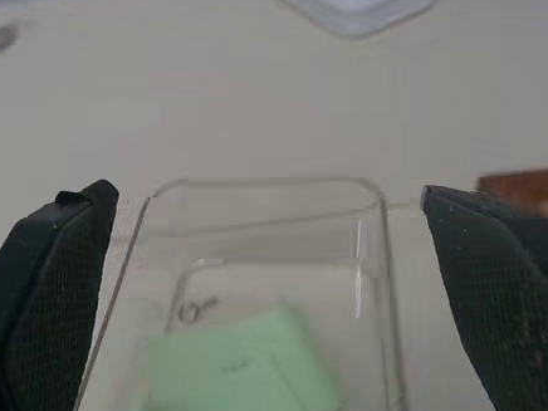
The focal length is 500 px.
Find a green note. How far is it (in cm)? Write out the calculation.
Pixel: (187, 363)
Edges: (150, 345), (324, 367)
Size in pixels = √((324 - 150)² + (367 - 345)²) = 175 px
Real size ≈ 7.6 cm
Distance = focal length × real size / size in pixels = 500 × 7.6 / 175 = 21.7 cm
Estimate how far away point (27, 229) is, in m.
0.08
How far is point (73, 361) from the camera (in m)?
0.08
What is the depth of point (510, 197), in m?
0.24
